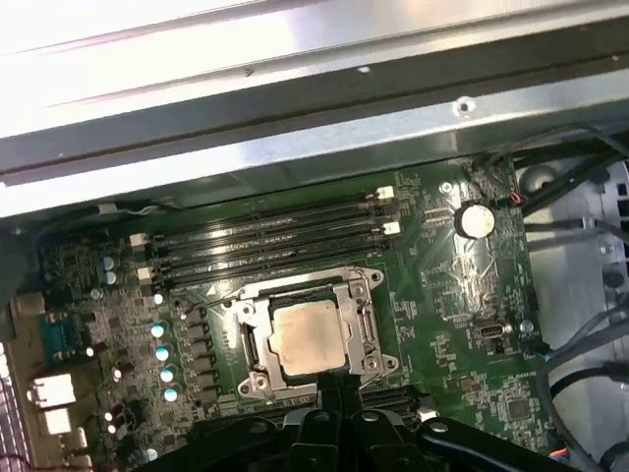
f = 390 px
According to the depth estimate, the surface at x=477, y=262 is 24.1 cm from the camera.
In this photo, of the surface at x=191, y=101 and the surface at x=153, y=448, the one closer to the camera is the surface at x=191, y=101.
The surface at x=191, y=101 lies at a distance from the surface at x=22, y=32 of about 26.4 cm.
